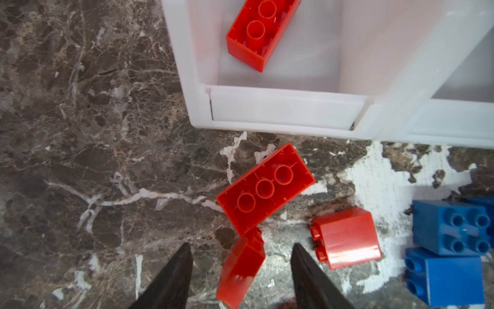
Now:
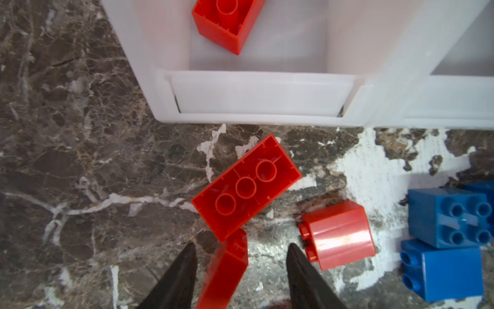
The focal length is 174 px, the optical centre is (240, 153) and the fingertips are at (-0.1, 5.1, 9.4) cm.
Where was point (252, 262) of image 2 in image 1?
[265, 259]
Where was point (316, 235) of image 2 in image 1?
[326, 237]
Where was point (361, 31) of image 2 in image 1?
[371, 58]
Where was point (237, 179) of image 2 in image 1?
[257, 180]
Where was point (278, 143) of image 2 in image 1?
[295, 150]
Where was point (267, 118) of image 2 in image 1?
[285, 128]
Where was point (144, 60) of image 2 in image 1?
[191, 74]
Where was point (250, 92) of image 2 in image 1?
[274, 106]
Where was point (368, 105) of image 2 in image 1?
[377, 121]
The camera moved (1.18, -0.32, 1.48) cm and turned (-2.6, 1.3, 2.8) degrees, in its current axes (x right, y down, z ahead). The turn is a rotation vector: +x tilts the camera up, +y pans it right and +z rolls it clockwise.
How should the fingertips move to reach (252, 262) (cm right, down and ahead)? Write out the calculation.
Match in image 1: (265, 259)
Lens distortion: small
Without the rotation = (265, 259) rotated by (2.6, -1.3, -2.8) degrees = (265, 247)
Shift in y = 247 − 262 = -15 px
Pixels from centre = 247 − 153 = 94 px
Depth = (focal length × move down − pixels from centre × move ahead) / shift = (174 × (-0.32) − 94 × 1.48) / (-15) = (-55.68 − 139.12) / (-15) = -194.8 / (-15) = 13.0 cm
Right of the camera ≈ 0.9 cm
Down from the camera ≈ 7.6 cm
From the fingertips = (right, down, depth) − fingertips = (0.9, 7.6, 13.0) − (-0.1, 5.1, 9.4) = (1.0, 2.5, 3.6) cm
Between the fingers? no
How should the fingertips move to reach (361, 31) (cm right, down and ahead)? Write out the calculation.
Match in image 1: (371, 58)
Lens distortion: small
Without the rotation = (371, 58) rotated by (2.6, -1.3, -2.8) degrees = (363, 43)
Shift in y = 43 − 31 = 12 px
Pixels from centre = 43 − 153 = -110 px
Depth = (focal length × move down − pixels from centre × move ahead) / shift = (174 × (-0.32) − (-110) × 1.48) / 12 = (-55.68 − (-162.8)) / 12 = 107.12 / 12 = 8.9 cm
Right of the camera ≈ 6.2 cm
Down from the camera ≈ -5.9 cm
From the fingertips = (right, down, depth) − fingertips = (6.2, -5.9, 8.9) − (-0.1, 5.1, 9.4) = (6.3, -11.0, -0.5) cm
Between the fingers? no
